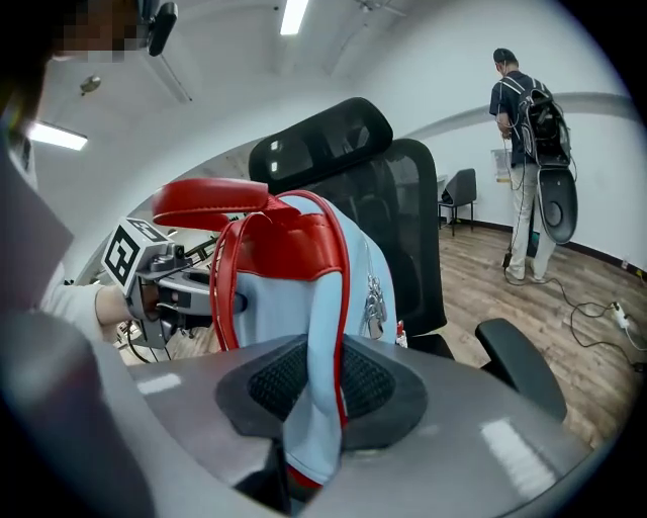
[request] Could you tell me how far apart pixel (416, 304) and pixel (199, 166) really are?
Options: 181 inches | 124 inches
[reply] 124 inches
[request] Could you tell me how far apart pixel (204, 161) and pixel (282, 136) really are?
Options: 222 inches | 102 inches | 484 inches
[reply] 102 inches
[request] Could you tell me how far apart pixel (434, 260) and pixel (397, 236) really are?
Options: 10 inches | 21 inches | 2 inches | 4 inches
[reply] 4 inches
[request] Tell me the distance from the viewpoint to pixel (397, 236).
Options: 5 inches | 13 inches | 10 inches | 7 inches
[reply] 13 inches
